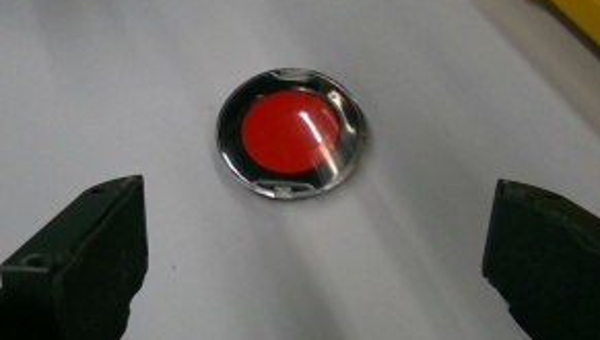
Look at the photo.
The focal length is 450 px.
Camera distance of the surface at [335, 87], in inches? Roughly is fine.

8 inches

Which one is farther, camera-wise: the surface at [93, 310] or the surface at [269, 149]?

the surface at [269, 149]

If you stretched a string from the surface at [545, 106] straight to the surface at [530, 285], how long would it be, in inches? Roughly is fine.

6 inches

Find the depth of the surface at [530, 285]. (Unit: inches) Roughly is fine.

3 inches

Compute the depth of the surface at [407, 99] in camera coordinates. (Unit: inches) Roughly is fine.

8 inches

Report the depth value at the surface at [545, 106]. (Unit: inches) Roughly is fine.

8 inches

Give me the range from the camera to the surface at [1, 64]. (Unit: inches) Roughly is fine.

9 inches

